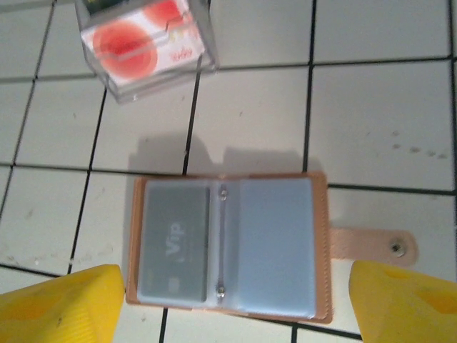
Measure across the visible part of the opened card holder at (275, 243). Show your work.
Actual size ≈ 21.3 cm
Opposite edges: (130, 235), (416, 254)
Size in the image = √((416 - 130)² + (254 - 235)²) = 287 px
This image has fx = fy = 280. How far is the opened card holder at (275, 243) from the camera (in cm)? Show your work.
Distance from the camera = focal length · actual size / size in the image = 280 · 21.3 / 287 = 20.8 cm
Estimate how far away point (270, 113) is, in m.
0.233
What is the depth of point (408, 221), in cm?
19.1
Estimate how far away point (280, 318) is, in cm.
19.5
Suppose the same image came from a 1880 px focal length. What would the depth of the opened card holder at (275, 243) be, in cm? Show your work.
Distance from the camera = focal length · actual size / size in the image = 1880 · 21.3 / 287 = 139.5 cm
